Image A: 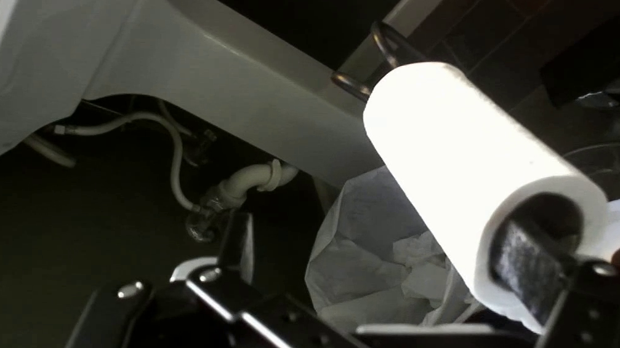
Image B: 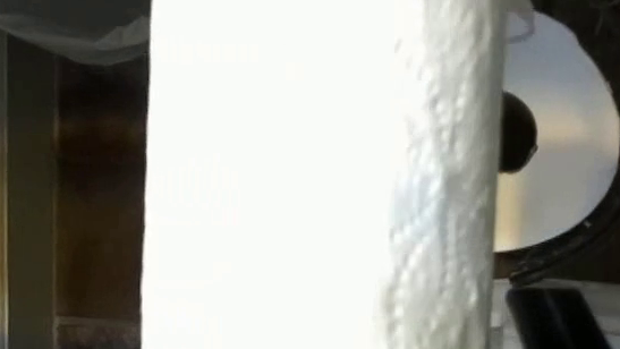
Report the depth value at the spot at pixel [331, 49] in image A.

It's 1.229 meters away.

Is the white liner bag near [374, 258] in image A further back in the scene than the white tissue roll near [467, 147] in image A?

Yes.

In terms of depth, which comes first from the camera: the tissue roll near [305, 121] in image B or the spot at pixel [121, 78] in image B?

Should be the tissue roll near [305, 121] in image B.

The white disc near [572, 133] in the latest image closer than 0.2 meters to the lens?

No.

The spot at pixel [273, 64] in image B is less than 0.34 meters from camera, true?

Yes.

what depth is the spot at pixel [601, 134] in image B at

The depth is 0.425 meters.

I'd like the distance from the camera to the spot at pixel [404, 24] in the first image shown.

Estimated at 1.200 meters.

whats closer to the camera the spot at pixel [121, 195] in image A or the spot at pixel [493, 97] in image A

The nearer one is the spot at pixel [121, 195] in image A.

